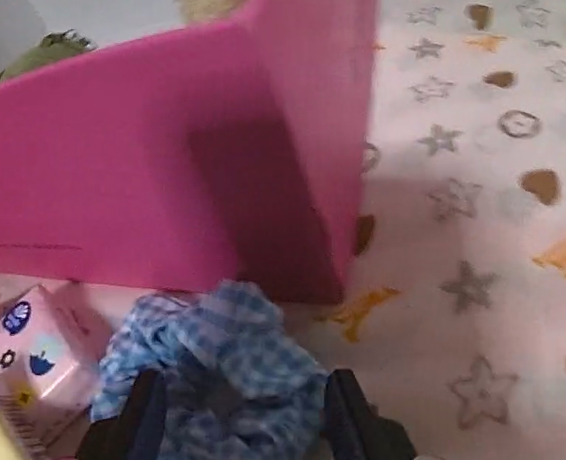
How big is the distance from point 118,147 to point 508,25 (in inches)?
9.88

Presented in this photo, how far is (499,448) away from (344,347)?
58mm

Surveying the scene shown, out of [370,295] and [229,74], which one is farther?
[370,295]

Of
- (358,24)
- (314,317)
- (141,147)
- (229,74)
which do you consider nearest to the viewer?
(229,74)

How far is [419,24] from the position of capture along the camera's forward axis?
249 millimetres

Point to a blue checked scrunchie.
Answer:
[231,389]

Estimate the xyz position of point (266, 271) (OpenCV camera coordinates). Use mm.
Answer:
(-5, 13, 142)

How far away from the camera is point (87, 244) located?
0.501ft

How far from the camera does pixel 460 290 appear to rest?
0.464ft

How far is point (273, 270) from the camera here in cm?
14.0

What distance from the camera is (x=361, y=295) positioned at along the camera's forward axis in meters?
0.15

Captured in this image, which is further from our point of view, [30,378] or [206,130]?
[30,378]

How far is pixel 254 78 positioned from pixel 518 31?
23.6 centimetres

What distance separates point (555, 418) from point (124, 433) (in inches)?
4.54

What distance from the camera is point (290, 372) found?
0.12 meters

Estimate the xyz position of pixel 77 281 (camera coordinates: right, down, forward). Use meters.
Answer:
(-0.091, 0.022, 0.188)

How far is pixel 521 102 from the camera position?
19.4 cm

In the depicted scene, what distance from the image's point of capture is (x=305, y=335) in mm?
146
